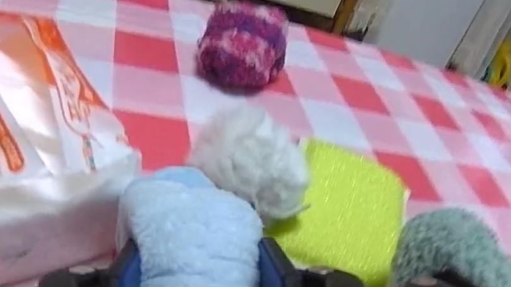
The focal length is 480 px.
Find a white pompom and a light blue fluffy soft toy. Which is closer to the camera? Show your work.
White pompom: pixel (247, 153), depth ≈ 23.7 cm
Light blue fluffy soft toy: pixel (195, 265), depth ≈ 12.4 cm
Compare the depths: 12.4 < 23.7
Closer to the camera: light blue fluffy soft toy
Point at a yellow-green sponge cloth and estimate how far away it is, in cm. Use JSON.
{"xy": [341, 208], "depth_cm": 27.4}
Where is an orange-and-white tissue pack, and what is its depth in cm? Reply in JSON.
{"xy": [11, 131], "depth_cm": 17.0}
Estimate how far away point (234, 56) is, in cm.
34.6
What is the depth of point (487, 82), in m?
1.740
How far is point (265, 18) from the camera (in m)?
0.366
